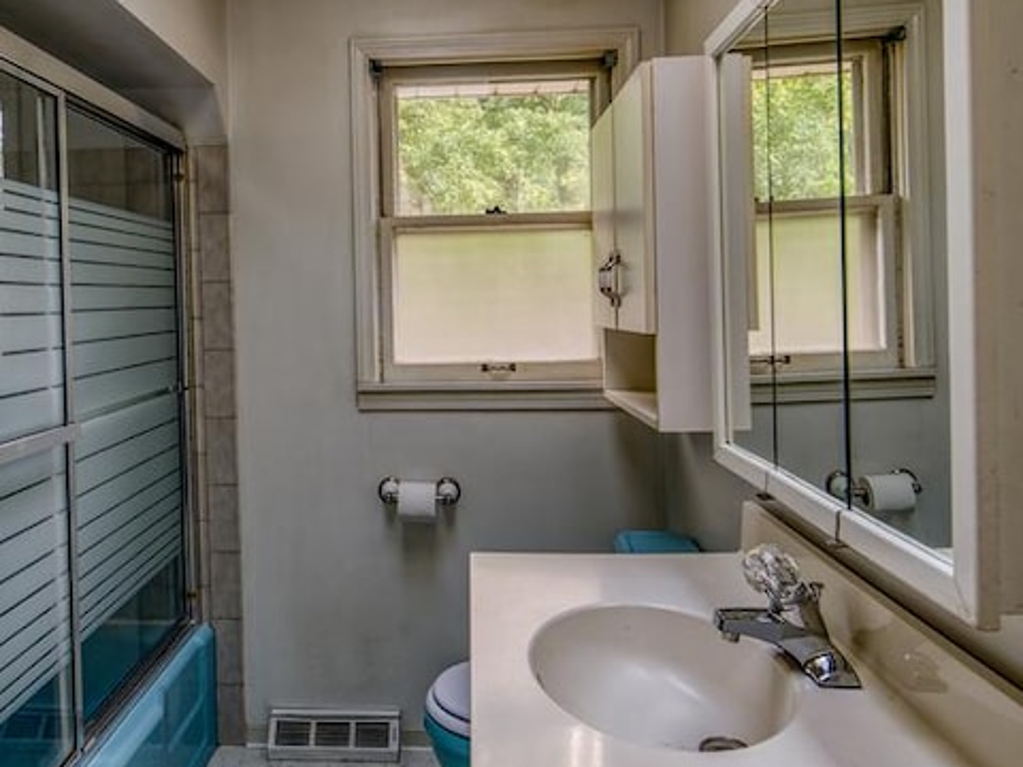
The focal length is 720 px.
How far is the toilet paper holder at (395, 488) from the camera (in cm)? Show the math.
Endpoints: (377, 493), (461, 493)
True span ≈ 24.7 cm
Apparent span = 461 - 377 = 84 px
Distance = focal length × true span / apparent span = 720 × 24.7 / 84 = 211.7 cm
